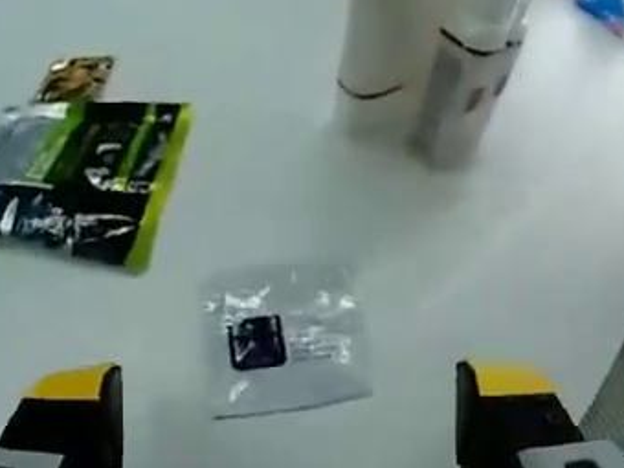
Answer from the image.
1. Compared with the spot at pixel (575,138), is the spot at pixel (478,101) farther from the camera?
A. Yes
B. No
B
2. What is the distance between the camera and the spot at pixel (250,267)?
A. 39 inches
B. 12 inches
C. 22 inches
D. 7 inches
D
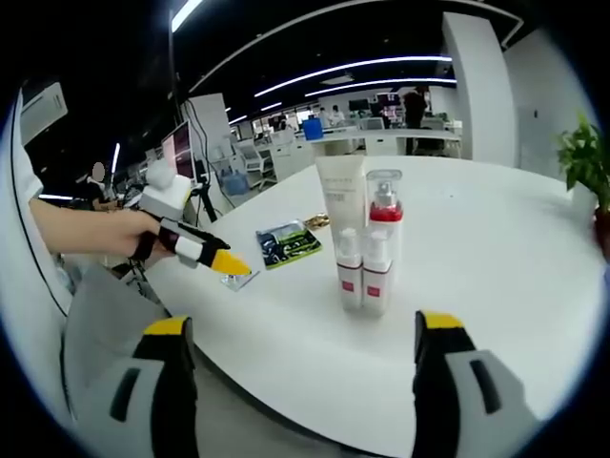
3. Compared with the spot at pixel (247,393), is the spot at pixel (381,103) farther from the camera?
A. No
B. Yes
B
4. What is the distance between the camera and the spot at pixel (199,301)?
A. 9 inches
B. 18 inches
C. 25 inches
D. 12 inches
D
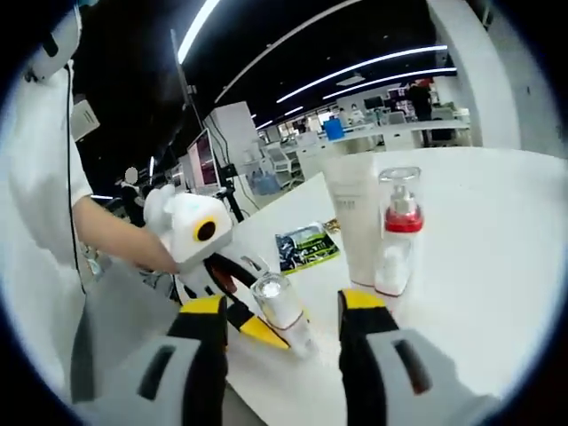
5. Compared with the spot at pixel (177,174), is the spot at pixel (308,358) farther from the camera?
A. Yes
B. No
B
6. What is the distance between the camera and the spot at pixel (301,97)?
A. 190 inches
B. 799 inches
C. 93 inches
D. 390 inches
A
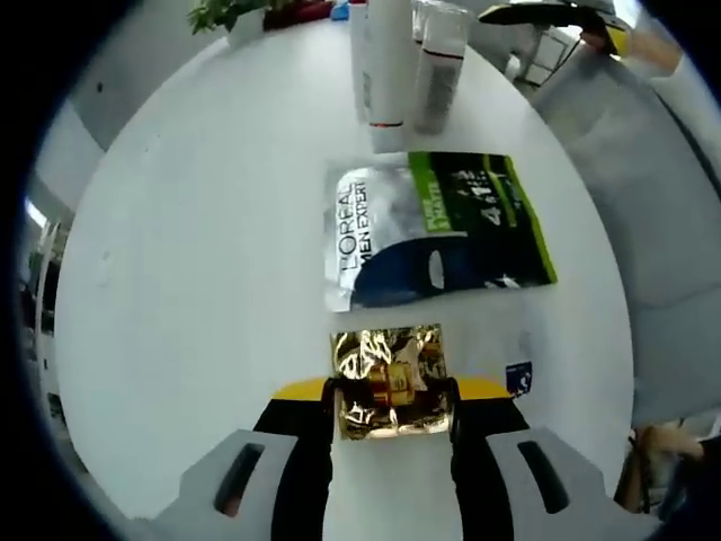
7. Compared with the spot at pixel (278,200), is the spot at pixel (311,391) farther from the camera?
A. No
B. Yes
A
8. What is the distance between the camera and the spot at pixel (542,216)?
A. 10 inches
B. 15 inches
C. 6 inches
C
